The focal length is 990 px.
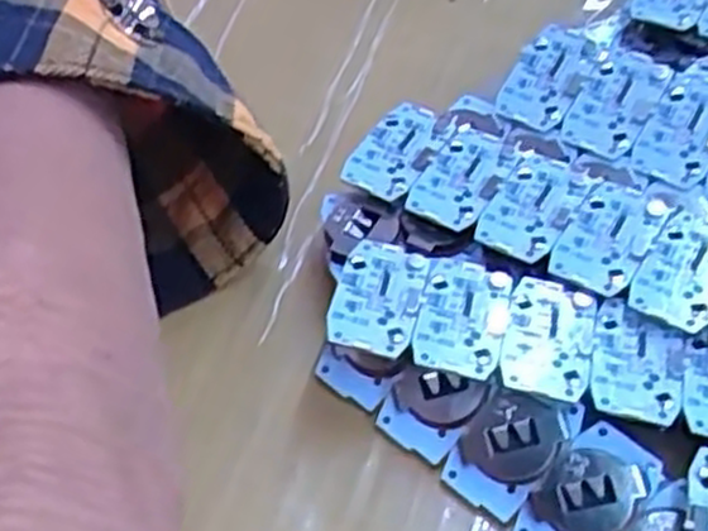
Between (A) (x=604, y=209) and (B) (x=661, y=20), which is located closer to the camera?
(A) (x=604, y=209)

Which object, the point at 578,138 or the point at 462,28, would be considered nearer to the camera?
the point at 578,138

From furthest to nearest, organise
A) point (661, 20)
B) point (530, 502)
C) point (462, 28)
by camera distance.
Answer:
point (462, 28) > point (661, 20) > point (530, 502)

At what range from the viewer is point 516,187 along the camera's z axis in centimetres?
23.0

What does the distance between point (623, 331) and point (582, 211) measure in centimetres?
3.1

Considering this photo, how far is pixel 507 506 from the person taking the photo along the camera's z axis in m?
0.201

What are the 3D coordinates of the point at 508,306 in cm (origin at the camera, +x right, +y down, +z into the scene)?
(3.3, 0.9, 21.1)

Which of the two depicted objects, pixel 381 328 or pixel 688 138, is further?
pixel 688 138

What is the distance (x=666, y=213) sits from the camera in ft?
0.734

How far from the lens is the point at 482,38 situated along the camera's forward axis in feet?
1.108

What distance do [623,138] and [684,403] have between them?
0.072 metres

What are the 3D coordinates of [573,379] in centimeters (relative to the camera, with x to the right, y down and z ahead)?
(4.4, 2.3, 19.9)

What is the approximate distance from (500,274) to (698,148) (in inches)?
2.37

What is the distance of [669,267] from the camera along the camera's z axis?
8.41 inches

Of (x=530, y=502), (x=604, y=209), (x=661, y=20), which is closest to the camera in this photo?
(x=530, y=502)

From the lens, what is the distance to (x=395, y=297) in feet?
0.691

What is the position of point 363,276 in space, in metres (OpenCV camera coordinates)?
(0.002, 0.002, 0.215)

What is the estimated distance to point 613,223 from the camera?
0.730ft

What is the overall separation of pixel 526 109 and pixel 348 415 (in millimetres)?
90

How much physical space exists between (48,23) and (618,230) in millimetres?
127

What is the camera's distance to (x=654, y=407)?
0.196 meters

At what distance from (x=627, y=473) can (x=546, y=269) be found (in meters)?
0.047

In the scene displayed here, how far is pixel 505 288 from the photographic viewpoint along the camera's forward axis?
213 millimetres
